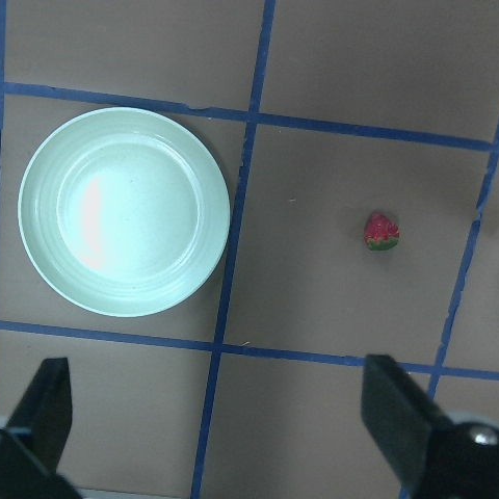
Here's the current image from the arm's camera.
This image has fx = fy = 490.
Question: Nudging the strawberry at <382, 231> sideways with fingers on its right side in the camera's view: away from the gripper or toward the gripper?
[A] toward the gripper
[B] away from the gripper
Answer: A

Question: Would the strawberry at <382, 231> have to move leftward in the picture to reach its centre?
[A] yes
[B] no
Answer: A

